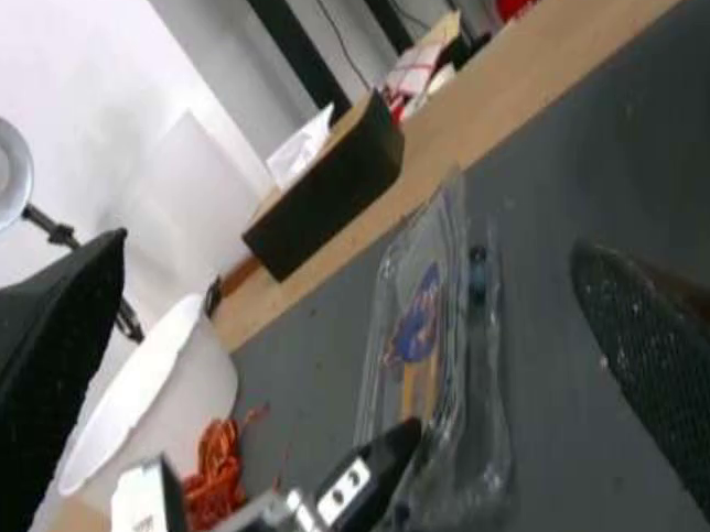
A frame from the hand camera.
When you look at this picture and think about how far things are from the camera, which would you say is nearer, point [4, 467] or point [79, 192]? Point [4, 467]
When you look at this picture and think about how far things are from the camera, which would you say is nearer, point [162, 263] or point [577, 512]? Point [577, 512]
When you look at this picture and think about how far things are from the camera, which would you say is nearer, point [354, 397] or point [303, 230]? Point [354, 397]
What's the distance to point [709, 452] from the camera position? 88 millimeters
Find the distance between point [162, 263] and point [303, 230]. 421 millimeters
